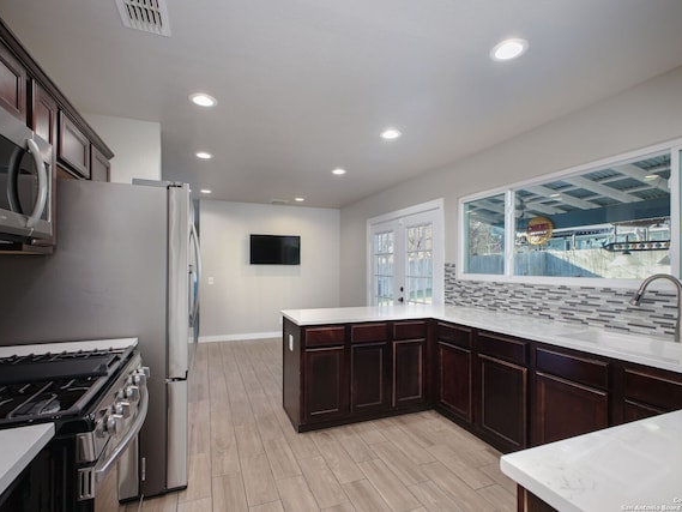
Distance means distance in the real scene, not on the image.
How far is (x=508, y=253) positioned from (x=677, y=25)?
1895mm

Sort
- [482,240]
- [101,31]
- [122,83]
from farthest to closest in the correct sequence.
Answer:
[482,240], [122,83], [101,31]

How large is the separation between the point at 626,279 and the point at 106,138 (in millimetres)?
3988

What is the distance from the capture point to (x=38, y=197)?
131cm

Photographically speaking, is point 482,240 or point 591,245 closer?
point 591,245

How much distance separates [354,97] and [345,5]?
84 cm

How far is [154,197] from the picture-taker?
6.56 ft

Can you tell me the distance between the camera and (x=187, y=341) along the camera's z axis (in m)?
2.06

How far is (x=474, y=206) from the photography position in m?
3.60

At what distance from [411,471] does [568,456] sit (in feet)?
5.73

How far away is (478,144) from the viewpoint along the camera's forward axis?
3.23 metres

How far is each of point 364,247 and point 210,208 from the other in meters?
2.82

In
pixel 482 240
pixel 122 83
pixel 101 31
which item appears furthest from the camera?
pixel 482 240

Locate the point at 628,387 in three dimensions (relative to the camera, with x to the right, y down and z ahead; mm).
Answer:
(1448, 663, 1687)

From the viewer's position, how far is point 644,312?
213 centimetres

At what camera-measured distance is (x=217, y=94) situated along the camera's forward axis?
2.31m

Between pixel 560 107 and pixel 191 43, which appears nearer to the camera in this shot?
pixel 191 43

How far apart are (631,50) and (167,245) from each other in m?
2.84

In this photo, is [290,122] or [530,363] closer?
[530,363]

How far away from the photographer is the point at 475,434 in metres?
2.63

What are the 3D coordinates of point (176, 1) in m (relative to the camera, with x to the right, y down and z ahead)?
(-0.74, -1.14, 1.50)

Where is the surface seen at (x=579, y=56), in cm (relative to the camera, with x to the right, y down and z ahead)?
(134, -112, 188)

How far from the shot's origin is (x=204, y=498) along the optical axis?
1957 mm
